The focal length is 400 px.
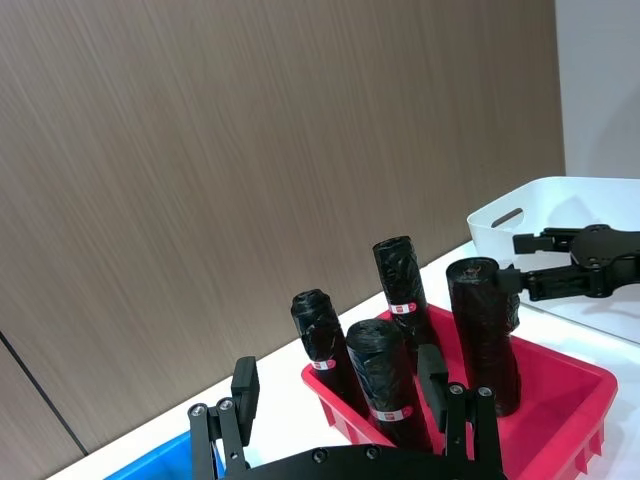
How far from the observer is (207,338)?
1.839 ft

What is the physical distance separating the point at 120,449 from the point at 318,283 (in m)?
0.35

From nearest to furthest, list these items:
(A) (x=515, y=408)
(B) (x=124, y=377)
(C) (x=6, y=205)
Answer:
(A) (x=515, y=408) → (C) (x=6, y=205) → (B) (x=124, y=377)

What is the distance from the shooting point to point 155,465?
37.5cm

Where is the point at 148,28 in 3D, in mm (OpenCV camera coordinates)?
(-203, -241, 457)

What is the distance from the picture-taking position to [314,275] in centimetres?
62.1

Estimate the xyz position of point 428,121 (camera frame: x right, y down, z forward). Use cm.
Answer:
(18.0, -19.0, 66.4)

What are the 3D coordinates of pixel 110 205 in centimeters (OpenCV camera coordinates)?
(-25.6, -3.5, 47.5)

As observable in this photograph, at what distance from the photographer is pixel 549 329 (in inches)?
18.80

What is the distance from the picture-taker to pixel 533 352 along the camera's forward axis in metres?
0.36

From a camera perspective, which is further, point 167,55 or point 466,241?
point 466,241

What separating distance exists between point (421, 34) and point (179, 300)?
54.6cm

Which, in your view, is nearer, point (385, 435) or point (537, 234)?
point (385, 435)

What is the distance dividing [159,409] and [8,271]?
0.860 feet

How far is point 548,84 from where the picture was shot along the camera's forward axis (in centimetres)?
77.6

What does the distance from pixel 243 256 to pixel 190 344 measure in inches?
5.64

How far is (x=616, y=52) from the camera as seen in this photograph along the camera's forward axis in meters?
0.69

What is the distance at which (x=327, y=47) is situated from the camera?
0.56 meters

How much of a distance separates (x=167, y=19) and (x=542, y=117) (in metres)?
0.71

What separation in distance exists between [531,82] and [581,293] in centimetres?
61.6

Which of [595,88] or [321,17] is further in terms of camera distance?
[595,88]

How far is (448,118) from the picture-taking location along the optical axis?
0.68 metres

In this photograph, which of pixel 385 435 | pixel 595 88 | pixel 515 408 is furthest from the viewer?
pixel 595 88
